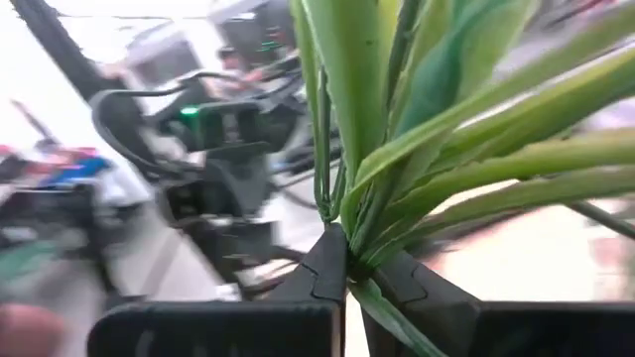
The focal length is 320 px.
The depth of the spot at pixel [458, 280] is 0.6 meters.
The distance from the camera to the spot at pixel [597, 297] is 0.5 meters.
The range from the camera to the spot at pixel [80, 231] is 3.3 meters.
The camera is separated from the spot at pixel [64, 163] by 3.1 meters.
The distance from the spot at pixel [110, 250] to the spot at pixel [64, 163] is 0.9 meters.
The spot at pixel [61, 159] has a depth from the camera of 3.1 meters.
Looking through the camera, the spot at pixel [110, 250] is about 3.2 meters away.
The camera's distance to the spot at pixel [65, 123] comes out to 3.1 meters.
